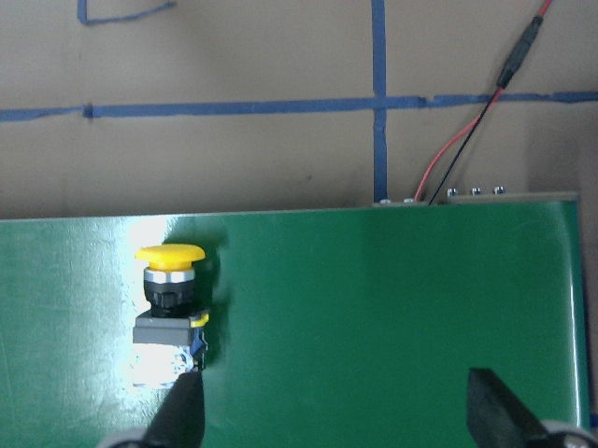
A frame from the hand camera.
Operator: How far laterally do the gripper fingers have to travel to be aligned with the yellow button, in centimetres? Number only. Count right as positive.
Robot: -9.1
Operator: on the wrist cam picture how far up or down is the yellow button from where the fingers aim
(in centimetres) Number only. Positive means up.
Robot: 2.7
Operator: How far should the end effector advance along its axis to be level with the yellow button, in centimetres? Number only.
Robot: 10.0
